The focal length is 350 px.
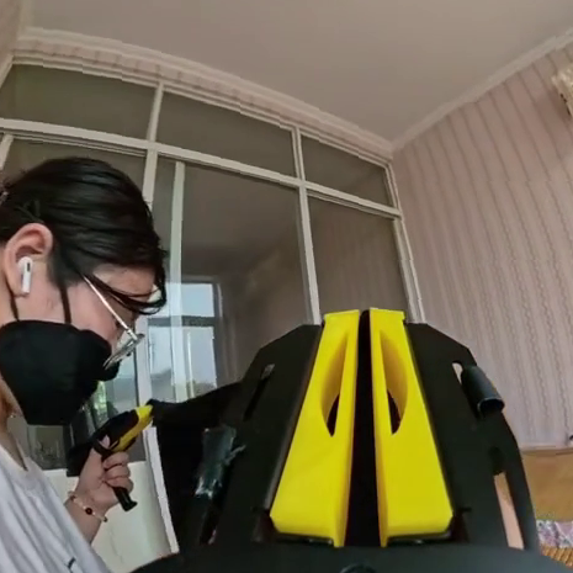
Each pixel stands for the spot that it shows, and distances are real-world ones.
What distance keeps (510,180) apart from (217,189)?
1.848 meters

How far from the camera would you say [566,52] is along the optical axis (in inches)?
56.52

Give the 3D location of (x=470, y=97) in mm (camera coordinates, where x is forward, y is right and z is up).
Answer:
(2111, 1279, 1434)

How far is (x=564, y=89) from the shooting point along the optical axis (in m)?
1.355

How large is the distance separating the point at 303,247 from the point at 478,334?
1338 millimetres

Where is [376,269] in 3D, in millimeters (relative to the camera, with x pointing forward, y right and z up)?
(2528, 666, 136)

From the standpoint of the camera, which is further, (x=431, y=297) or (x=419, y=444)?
(x=431, y=297)

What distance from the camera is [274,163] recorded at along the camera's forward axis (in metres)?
2.123

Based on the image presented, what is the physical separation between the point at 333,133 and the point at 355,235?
0.775 m

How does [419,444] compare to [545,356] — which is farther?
[545,356]

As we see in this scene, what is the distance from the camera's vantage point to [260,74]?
1.960m

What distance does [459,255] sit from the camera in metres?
2.277

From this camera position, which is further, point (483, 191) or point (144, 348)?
point (483, 191)

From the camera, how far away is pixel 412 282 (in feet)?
8.488

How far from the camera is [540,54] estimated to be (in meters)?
1.588

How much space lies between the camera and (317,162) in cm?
232.9

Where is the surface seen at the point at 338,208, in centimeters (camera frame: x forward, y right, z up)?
(240.1, 35.2, 55.2)

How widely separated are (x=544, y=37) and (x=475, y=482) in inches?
104.13

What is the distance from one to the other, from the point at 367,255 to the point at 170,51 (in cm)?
187.7

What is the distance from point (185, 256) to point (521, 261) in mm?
1998

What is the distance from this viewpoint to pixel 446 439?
0.210 feet

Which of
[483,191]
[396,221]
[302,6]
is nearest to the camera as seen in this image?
[302,6]

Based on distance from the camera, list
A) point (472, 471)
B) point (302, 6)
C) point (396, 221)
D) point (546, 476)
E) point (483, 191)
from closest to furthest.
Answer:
point (472, 471) → point (546, 476) → point (302, 6) → point (483, 191) → point (396, 221)
